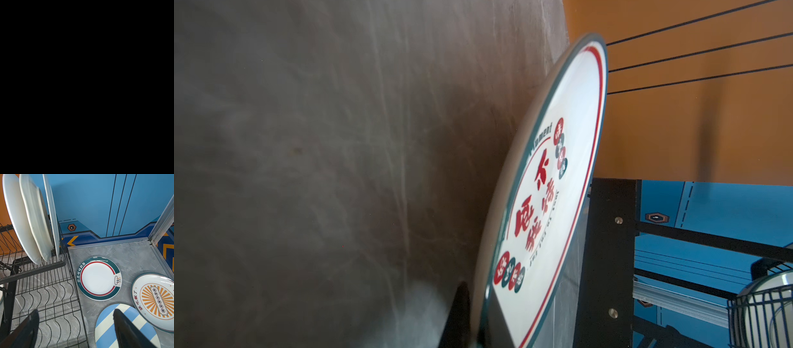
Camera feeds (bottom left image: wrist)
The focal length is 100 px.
What's the depth of the sunburst plate at (158,300) in this frame (centimetres)?
=> Approximately 41.3 cm
Which one's nearer, the spot at (59,194) or the green-rimmed plate at (98,278)?
=> The spot at (59,194)
distance from the spot at (128,279) to the sunburst plate at (158,300) (centimetres)?
=> Approximately 12.3 cm
How far from the green-rimmed plate at (98,278) is the spot at (113,331) (centimetres)?
=> Approximately 19.1 cm
